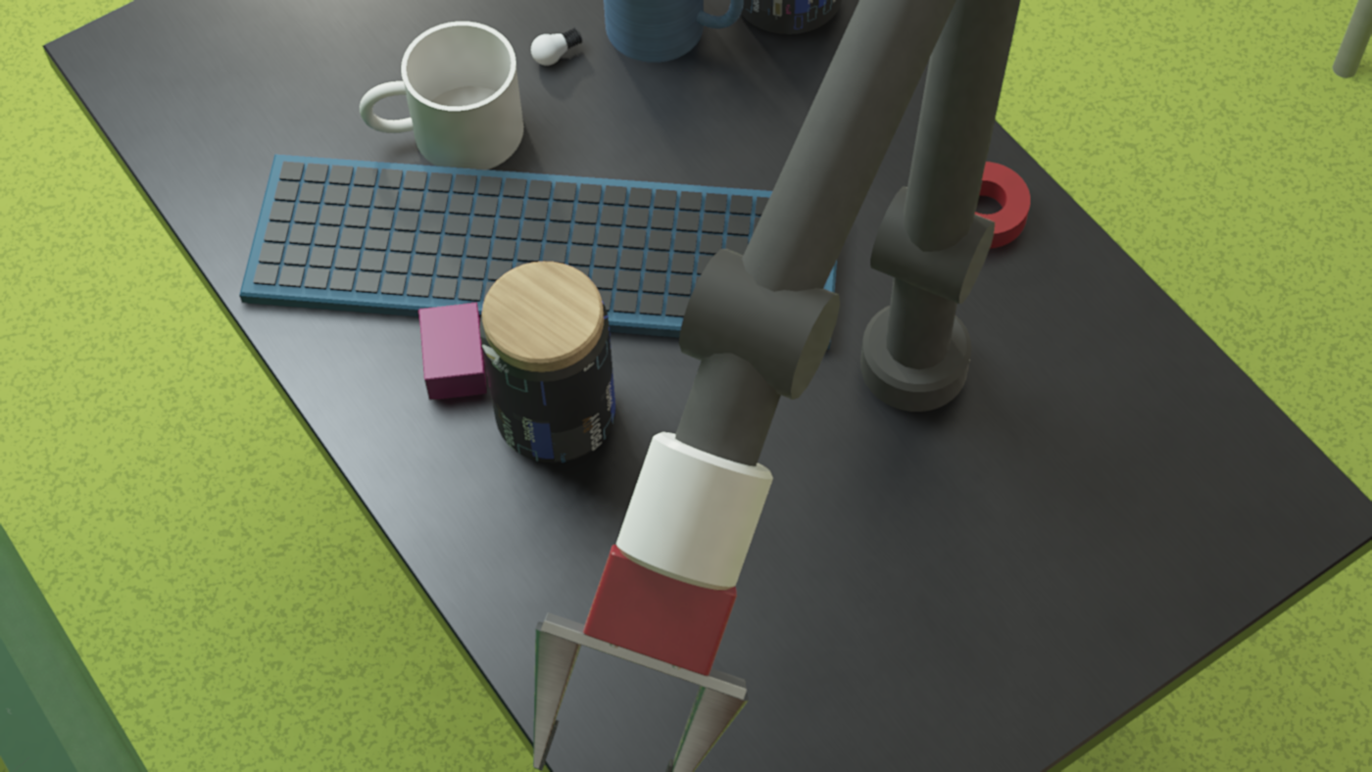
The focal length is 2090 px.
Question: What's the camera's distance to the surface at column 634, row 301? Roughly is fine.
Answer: The depth is 5ft.

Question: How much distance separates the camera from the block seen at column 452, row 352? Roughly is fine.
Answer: That's 5ft.

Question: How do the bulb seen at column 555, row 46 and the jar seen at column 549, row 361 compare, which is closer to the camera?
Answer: Going with the jar.

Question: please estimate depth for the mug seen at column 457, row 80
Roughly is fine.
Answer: Depth: 5ft.

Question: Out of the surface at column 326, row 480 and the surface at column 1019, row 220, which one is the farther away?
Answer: The surface at column 326, row 480.

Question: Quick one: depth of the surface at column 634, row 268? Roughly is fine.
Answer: 5ft, roughly.

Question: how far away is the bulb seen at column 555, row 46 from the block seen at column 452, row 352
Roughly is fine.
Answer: Looks like 1ft.

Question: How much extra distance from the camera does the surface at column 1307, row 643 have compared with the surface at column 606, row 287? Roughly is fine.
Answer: It's 2ft deeper.

